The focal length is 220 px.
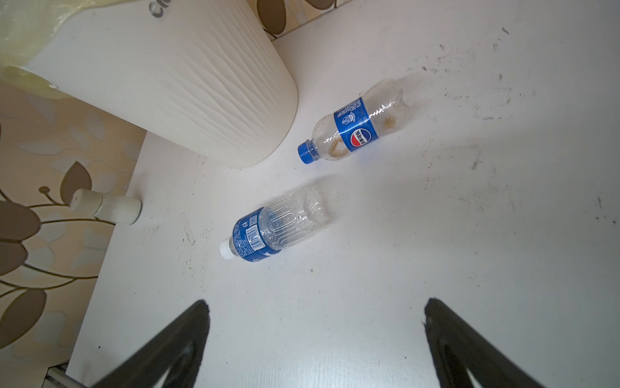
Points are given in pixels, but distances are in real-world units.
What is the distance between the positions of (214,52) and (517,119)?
0.35 metres

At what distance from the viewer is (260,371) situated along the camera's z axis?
285mm

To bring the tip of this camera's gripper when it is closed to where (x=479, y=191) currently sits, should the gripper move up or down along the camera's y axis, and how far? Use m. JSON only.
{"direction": "up", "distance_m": 0.047}

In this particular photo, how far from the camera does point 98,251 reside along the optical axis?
60.2 centimetres

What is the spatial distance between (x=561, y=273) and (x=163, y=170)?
0.72 meters

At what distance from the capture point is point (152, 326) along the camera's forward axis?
0.40 meters

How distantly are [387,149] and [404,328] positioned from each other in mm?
203

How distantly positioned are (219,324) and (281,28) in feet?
1.94

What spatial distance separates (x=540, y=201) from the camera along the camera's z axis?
21.3 cm

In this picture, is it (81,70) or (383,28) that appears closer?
(81,70)

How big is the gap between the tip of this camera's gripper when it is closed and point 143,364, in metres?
0.06

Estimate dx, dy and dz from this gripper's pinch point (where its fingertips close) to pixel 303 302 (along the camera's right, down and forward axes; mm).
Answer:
(-18, 91, 194)

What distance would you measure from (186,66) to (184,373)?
0.27 m

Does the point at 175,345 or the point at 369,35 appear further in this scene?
the point at 369,35

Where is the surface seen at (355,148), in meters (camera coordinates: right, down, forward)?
(0.051, -0.051, 0.299)

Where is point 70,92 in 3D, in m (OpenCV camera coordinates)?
(-0.267, -0.096, 0.234)

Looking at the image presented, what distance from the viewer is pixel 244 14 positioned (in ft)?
0.92

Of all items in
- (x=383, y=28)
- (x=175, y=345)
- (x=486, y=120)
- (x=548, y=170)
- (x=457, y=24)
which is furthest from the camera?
(x=383, y=28)

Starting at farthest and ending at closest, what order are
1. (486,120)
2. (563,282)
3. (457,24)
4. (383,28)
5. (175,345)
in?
(383,28), (457,24), (486,120), (563,282), (175,345)

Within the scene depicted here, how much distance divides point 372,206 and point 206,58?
0.26 meters

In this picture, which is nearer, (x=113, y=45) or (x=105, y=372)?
(x=113, y=45)

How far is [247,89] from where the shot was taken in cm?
30.3

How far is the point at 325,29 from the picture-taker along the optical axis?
44.5cm

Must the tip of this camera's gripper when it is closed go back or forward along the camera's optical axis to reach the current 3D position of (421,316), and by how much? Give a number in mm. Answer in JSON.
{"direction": "forward", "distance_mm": 133}

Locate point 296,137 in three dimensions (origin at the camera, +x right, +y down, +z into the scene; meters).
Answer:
(-0.037, -0.085, 0.386)

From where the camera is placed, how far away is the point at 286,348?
0.28 m

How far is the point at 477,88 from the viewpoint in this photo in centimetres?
27.3
